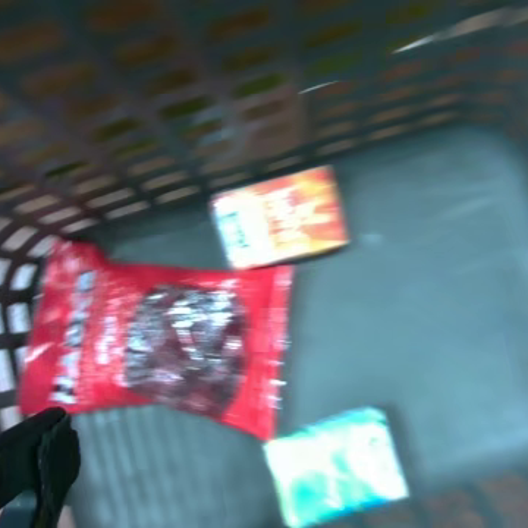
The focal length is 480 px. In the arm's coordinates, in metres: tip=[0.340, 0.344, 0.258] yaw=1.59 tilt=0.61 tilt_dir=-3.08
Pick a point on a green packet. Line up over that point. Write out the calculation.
Green packet: at (333, 462)
Going straight down, the gripper lands at: (325, 366)
Gap right in the image ≈ 0.005 m
Gap up in the image ≈ -0.057 m
Image right, in the arm's axes = (cos(yaw), sin(yaw)) = (cos(1.59), sin(1.59)) = (-0.019, 1.000)
Image up, in the arm's axes = (-sin(yaw), cos(yaw)) = (-1.000, -0.019)
Move = gap right * image right + gap up * image up = 0.005 * (-0.019, 1.000) + (-0.057) * (-1.000, -0.019) = (0.057, 0.006) m
Target = tip + move = (0.340, 0.344) + (0.057, 0.006) = (0.397, 0.350) m
Distance to move = sqrt(0.057^2 + 0.006^2) = 0.057 m
Lined up to begin with (within 0.02 m)? 0.057 >= 0.02, so no
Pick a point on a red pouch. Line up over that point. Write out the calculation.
Red pouch: at (154, 335)
Going straight down, the gripper lands at: (325, 366)
Gap right in the image ≈ -0.111 m
Gap up in the image ≈ 0.020 m
Image right, in the arm's axes = (cos(yaw), sin(yaw)) = (cos(1.59), sin(1.59)) = (-0.019, 1.000)
Image up, in the arm's axes = (-sin(yaw), cos(yaw)) = (-1.000, -0.019)
Move = gap right * image right + gap up * image up = -0.111 * (-0.019, 1.000) + 0.020 * (-1.000, -0.019) = (-0.018, -0.111) m
Target = tip + move = (0.340, 0.344) + (-0.018, -0.111) = (0.322, 0.233) m
Distance to move = sqrt((-0.018)^2 + (-0.111)^2) = 0.112 m
Lined up to begin with (within 0.02 m)? 0.112 >= 0.02, so no
